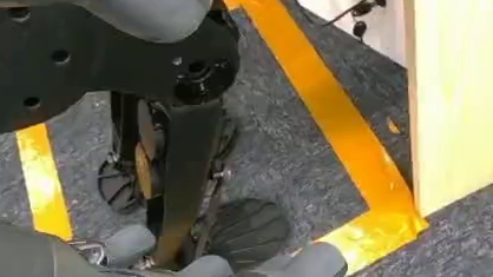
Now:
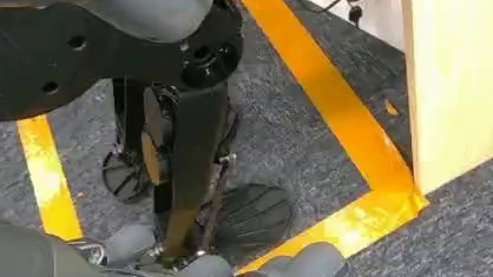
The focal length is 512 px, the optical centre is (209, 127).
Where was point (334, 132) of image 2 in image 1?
[334, 148]
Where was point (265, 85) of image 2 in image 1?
[266, 97]
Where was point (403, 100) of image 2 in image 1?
[405, 118]
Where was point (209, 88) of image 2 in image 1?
[203, 104]
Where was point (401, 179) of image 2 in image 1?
[401, 200]
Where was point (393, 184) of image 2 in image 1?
[392, 204]
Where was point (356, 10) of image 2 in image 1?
[361, 24]
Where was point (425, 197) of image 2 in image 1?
[424, 219]
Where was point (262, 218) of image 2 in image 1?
[257, 234]
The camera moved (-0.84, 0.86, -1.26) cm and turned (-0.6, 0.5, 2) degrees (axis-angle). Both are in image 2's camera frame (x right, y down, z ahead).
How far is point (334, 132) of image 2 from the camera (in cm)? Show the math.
Match in image 1: (334, 148)
Lens distortion: small
Without the rotation = (334, 148) rotated by (0.6, -0.5, -2) degrees = (330, 138)
Disparity in y = 138 - 132 = 6 px, too small to triangulate
Estimated depth ≈ 71.6 cm
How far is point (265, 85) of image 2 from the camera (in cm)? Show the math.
Match in image 1: (266, 97)
Lens distortion: small
Without the rotation = (266, 97) rotated by (0.6, -0.5, -2) degrees = (260, 90)
Disparity in x = 260 - 265 = -5 px, too small to triangulate
Estimated depth ≈ 79.9 cm
